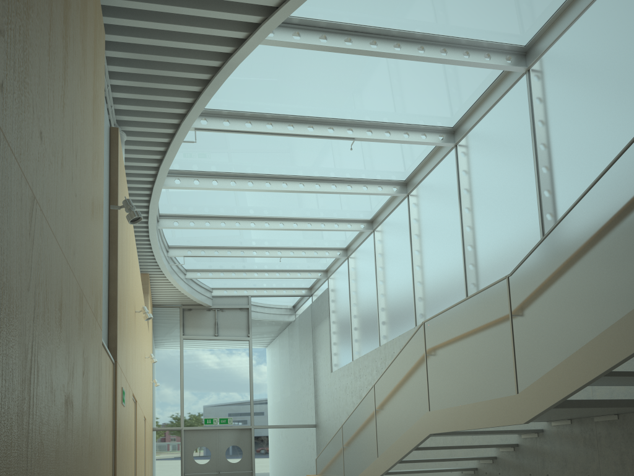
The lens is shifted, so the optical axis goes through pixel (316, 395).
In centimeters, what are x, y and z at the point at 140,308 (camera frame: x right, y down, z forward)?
(-271, -133, 808)

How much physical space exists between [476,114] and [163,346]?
10.3 m

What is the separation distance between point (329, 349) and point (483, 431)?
28.9ft

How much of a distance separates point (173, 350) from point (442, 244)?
895 cm

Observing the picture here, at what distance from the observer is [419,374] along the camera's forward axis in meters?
5.98

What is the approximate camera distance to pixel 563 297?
3802 mm

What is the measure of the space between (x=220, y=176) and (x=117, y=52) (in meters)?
3.68

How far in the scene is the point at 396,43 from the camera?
239 inches

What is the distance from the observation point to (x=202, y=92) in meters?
5.90

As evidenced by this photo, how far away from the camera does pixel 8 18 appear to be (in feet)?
4.53

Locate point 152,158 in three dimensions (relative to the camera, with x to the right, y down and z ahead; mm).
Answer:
(-2254, -3250, 7214)

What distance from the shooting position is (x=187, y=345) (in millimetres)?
15122

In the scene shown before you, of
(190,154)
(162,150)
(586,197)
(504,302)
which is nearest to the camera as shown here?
(586,197)

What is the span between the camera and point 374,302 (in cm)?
1140

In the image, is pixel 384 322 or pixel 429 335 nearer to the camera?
pixel 429 335

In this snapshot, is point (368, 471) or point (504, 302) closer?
point (504, 302)

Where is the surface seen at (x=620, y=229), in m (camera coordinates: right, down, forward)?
(1.92, -1.05, 3.33)

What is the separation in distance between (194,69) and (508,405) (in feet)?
15.6

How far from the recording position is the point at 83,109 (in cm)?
263

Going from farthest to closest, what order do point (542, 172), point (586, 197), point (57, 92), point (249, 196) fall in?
point (249, 196), point (542, 172), point (586, 197), point (57, 92)

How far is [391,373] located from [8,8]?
567 cm

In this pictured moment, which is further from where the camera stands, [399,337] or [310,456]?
[310,456]

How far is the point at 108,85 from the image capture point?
5.64 m
